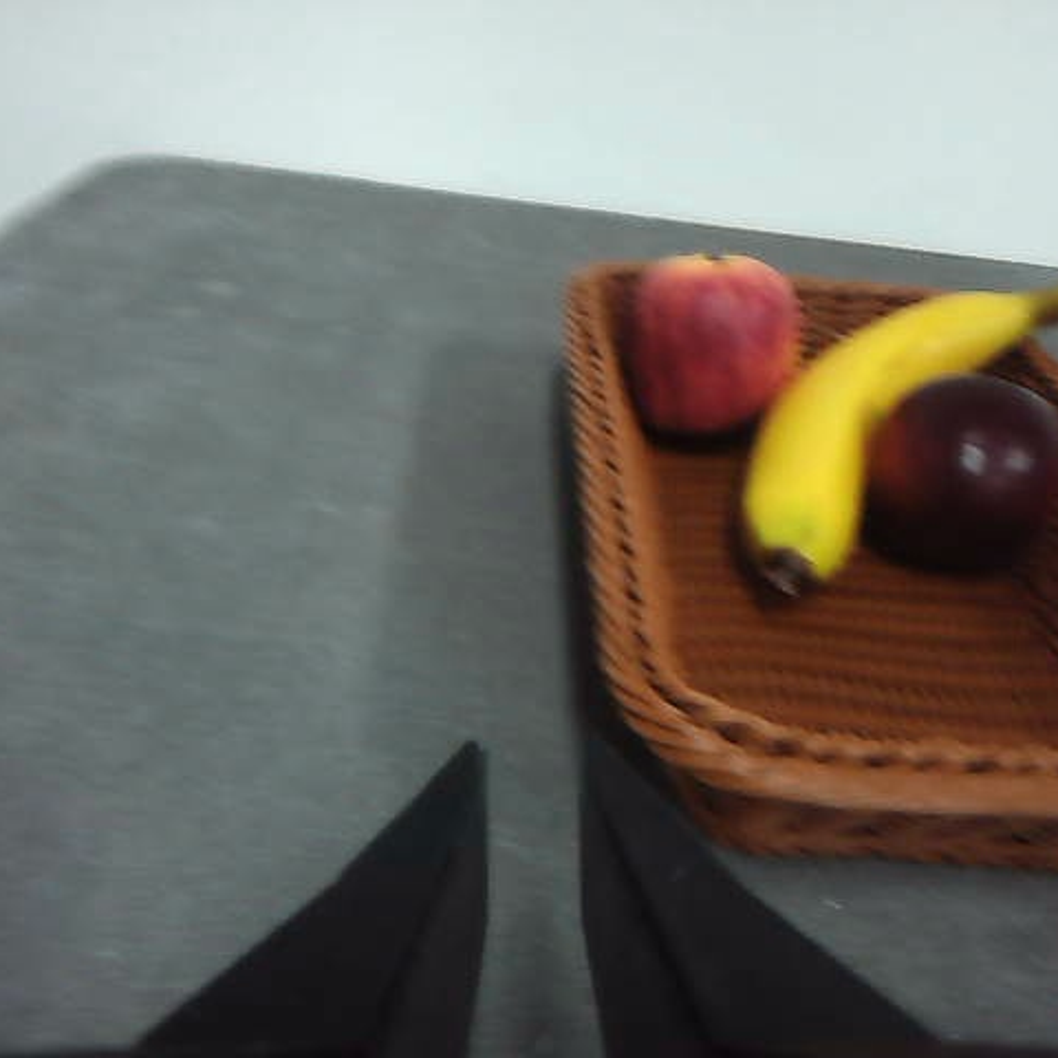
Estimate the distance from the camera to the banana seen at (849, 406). 14.4 inches
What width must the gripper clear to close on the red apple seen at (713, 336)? 2.7 inches
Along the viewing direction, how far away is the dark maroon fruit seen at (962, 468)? 13.0 inches
